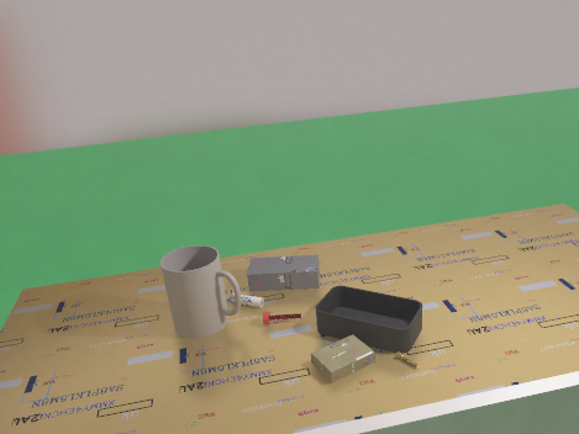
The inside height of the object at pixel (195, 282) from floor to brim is 12.8 centimetres.
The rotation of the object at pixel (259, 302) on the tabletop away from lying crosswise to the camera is 23 degrees.
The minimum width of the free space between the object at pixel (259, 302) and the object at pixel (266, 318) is 3.8 centimetres.
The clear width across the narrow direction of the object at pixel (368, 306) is 8.5 centimetres.
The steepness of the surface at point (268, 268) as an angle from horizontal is 2 degrees.
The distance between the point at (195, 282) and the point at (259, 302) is 15.1 centimetres.
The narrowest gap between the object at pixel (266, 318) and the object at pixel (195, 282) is 4.2 centimetres.
